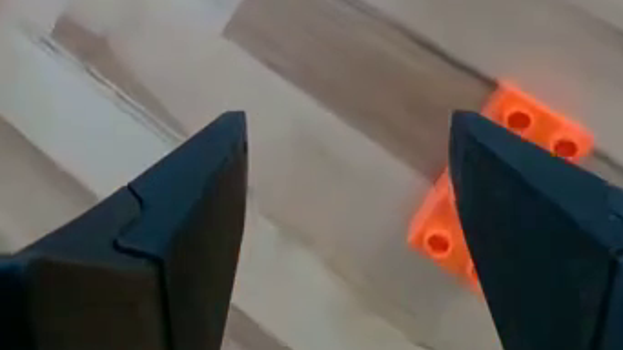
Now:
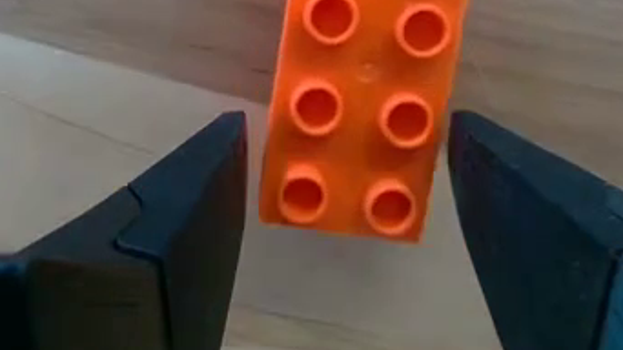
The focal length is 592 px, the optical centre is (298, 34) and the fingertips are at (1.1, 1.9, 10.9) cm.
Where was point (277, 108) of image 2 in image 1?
[444, 193]
